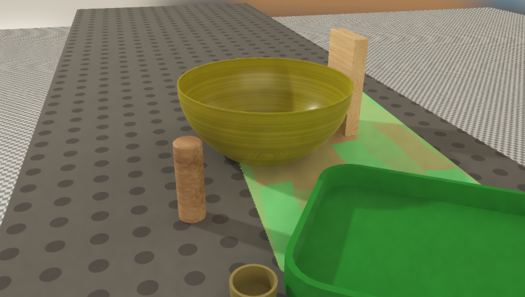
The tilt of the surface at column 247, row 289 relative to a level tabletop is 0°.
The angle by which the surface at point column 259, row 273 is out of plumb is 3°.
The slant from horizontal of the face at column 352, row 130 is 90°.
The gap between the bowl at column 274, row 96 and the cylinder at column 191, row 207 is 4.7 cm.
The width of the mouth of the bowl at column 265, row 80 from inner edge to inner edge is 18.0 cm.
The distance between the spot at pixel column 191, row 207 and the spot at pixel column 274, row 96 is 23.6 cm.
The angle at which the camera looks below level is 27°.
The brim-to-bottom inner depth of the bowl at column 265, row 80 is 7.1 cm.
